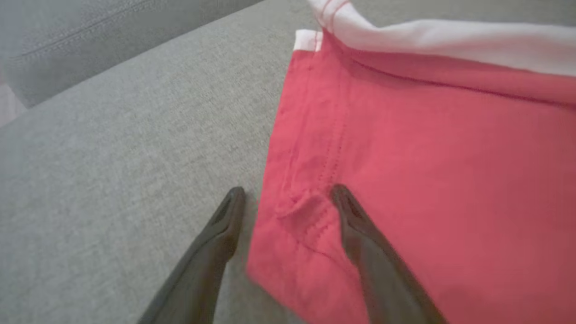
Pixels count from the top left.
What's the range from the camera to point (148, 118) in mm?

119

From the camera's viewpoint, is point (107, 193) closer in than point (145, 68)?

yep

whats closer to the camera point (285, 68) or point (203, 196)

point (203, 196)

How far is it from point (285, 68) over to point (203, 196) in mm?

82

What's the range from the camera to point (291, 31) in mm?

141

